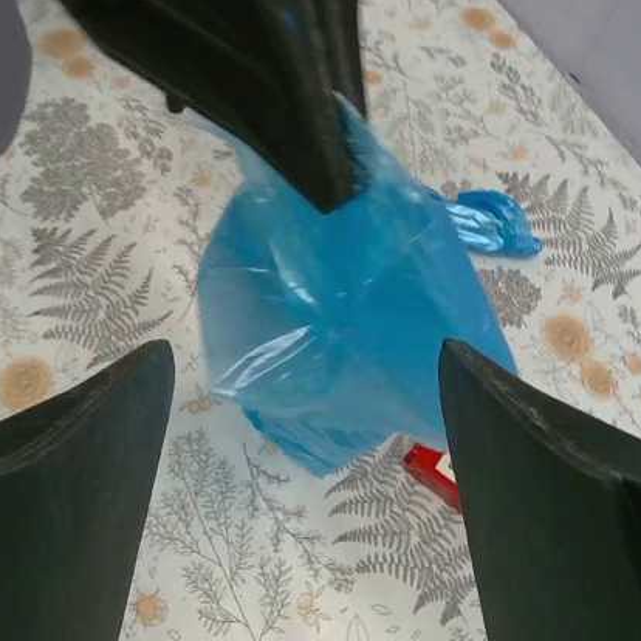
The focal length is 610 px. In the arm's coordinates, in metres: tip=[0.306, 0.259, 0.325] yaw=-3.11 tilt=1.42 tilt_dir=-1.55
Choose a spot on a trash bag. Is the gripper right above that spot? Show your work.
Trash bag: at (329, 311)
Spot straight below the gripper: (298, 386)
Error right in the picture ≈ 0.007 m
Error up in the picture ≈ 0.015 m
Picture right, in the arm's axes = (cos(yaw), sin(yaw)) = (cos(-3.11), sin(-3.11)) = (-1.000, -0.032)
Picture up, in the arm's axes = (-sin(yaw), cos(yaw)) = (0.032, -1.000)
Move = error right × picture right + error up × picture up = 0.007 × (-1.000, -0.032) + 0.015 × (0.032, -1.000) = (-0.007, -0.015) m
Goal = tip + move = (0.306, 0.259) + (-0.007, -0.015) = (0.299, 0.244) m
Length of the move = √((-0.007)² + (-0.015)²) = 0.017 m
Lined up (within 0.02 m)? 0.017 < 0.02, so yes
